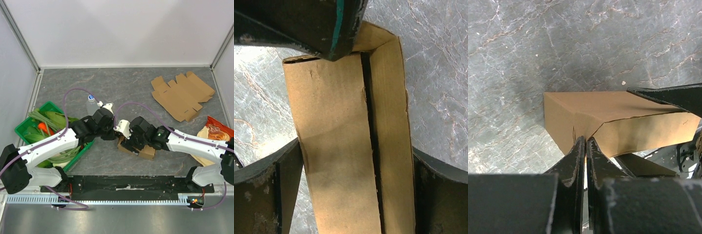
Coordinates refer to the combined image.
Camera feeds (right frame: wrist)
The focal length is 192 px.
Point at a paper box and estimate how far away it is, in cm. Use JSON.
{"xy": [624, 122], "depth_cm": 15.7}
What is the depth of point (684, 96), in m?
0.146
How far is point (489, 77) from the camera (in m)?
0.212
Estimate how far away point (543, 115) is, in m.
0.251
